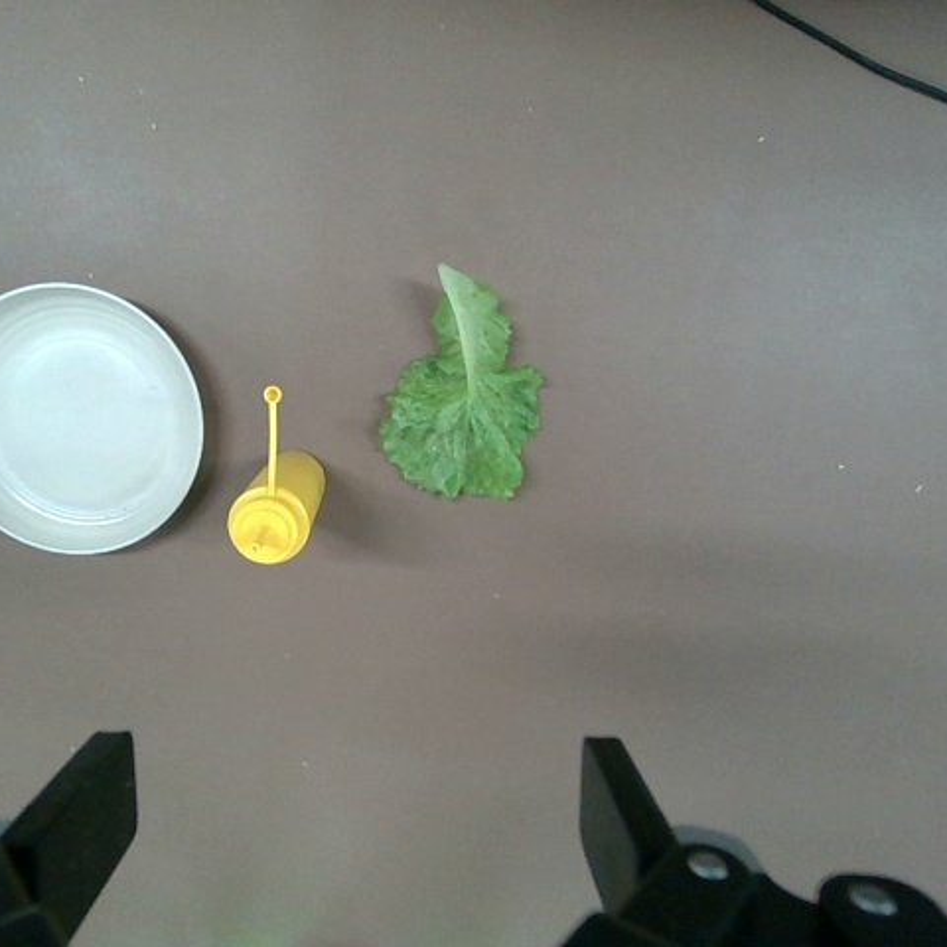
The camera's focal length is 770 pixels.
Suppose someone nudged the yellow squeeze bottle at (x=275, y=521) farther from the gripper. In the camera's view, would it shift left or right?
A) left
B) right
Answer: A
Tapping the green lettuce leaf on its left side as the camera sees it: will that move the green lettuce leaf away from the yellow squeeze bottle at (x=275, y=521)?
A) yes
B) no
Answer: A
